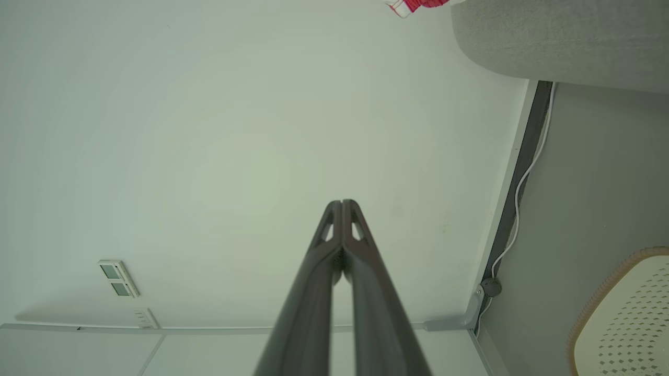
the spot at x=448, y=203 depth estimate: 26.2 inches
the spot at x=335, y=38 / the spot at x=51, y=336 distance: 51.9 inches
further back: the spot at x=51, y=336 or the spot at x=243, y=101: The spot at x=51, y=336
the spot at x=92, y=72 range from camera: 20.1 inches
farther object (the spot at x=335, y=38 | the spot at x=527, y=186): The spot at x=527, y=186
